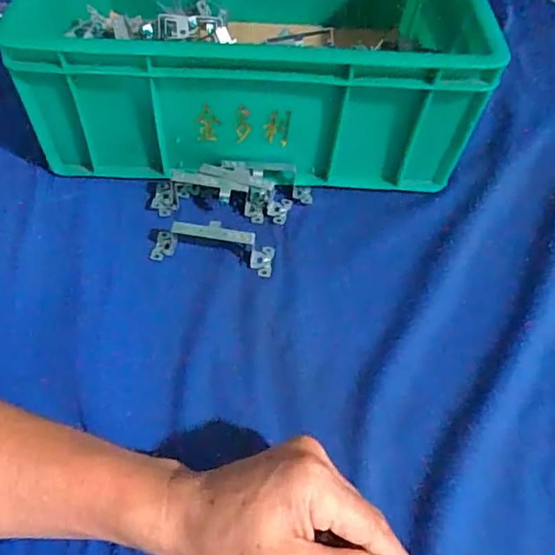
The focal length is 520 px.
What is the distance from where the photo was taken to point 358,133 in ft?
1.502

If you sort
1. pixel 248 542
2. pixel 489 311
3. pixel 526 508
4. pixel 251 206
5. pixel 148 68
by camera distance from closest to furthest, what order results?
pixel 248 542 < pixel 526 508 < pixel 148 68 < pixel 489 311 < pixel 251 206

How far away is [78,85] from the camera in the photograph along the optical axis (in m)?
0.406

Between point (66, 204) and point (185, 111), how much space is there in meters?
0.152

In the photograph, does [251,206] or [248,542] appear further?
[251,206]

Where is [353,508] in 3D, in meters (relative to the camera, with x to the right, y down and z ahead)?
(0.038, 0.118, 0.272)

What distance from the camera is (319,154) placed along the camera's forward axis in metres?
0.476

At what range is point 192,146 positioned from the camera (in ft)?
1.538

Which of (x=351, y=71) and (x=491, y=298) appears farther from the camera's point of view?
(x=491, y=298)

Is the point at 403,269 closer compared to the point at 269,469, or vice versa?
the point at 269,469

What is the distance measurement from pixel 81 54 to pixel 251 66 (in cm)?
12.9

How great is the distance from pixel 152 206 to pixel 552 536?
39.2 centimetres

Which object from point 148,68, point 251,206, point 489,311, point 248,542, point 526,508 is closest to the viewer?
point 248,542

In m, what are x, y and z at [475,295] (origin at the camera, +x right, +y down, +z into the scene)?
(0.165, 0.014, 0.443)

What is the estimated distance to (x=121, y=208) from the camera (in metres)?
0.479

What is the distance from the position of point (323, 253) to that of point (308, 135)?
106mm

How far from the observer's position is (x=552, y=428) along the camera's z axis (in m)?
0.385

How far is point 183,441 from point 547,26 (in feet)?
2.366

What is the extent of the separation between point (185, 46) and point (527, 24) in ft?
1.824

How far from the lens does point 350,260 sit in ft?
1.500

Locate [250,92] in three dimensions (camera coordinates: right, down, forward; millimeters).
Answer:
(-22, -152, 416)

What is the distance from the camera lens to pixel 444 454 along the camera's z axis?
36.8 cm

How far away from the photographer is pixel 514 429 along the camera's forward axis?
38.1cm
